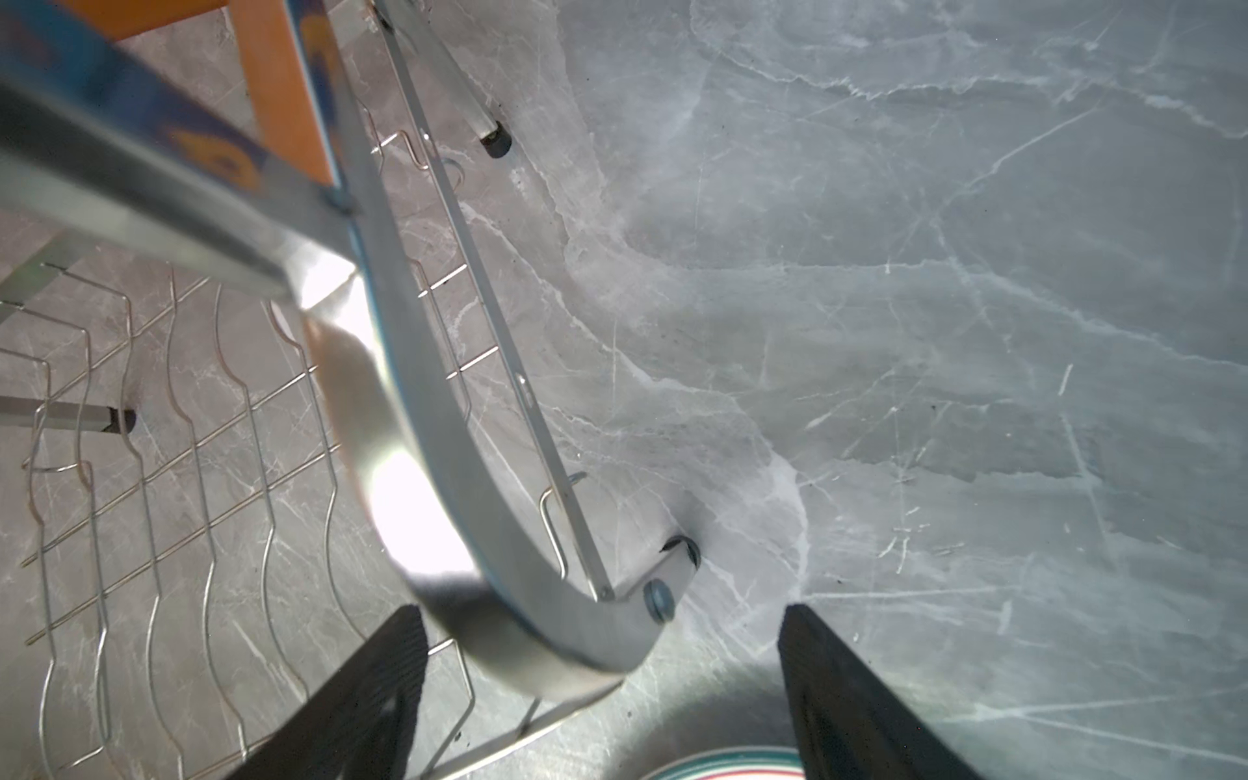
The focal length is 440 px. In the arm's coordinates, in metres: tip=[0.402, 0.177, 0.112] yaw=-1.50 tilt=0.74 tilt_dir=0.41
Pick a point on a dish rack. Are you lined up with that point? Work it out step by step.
Dish rack: pixel (383, 402)
Where the gripper would land if lowered vertically: (664, 563)
Error right in the picture ≈ -0.014 m
Error up in the picture ≈ 0.038 m
Picture right, in the arm's axes = (cos(yaw), sin(yaw)) = (cos(-1.50), sin(-1.50)) = (0.071, -0.997)
Picture up, in the arm's axes = (-sin(yaw), cos(yaw)) = (0.997, 0.071)
Move = error right · picture right + error up · picture up = -0.014 · (0.071, -0.997) + 0.038 · (0.997, 0.071) = (0.037, 0.017) m
Goal = tip + move = (0.402, 0.177) + (0.037, 0.017) = (0.439, 0.194) m
Length of the move = √(0.037² + 0.017²) = 0.041 m
Lined up (within 0.02 m)? 0.041 ≥ 0.02, so no
